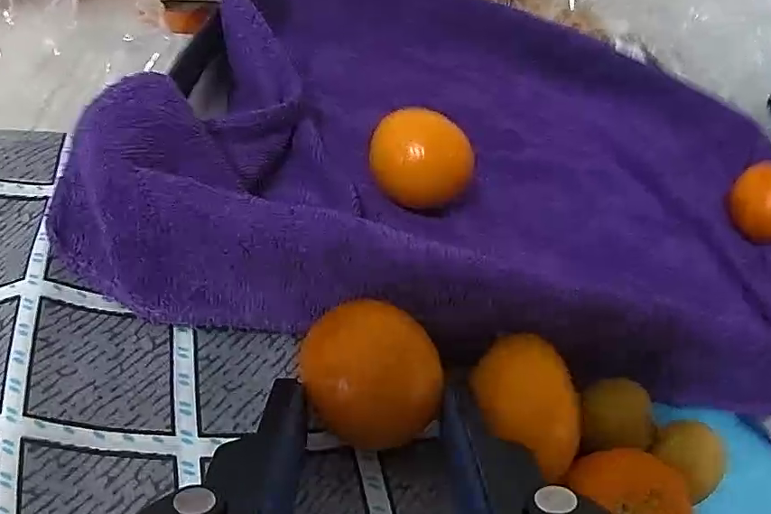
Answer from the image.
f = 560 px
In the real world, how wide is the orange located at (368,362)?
I'd estimate 2.8 cm.
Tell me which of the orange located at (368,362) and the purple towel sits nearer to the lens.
That would be the orange.
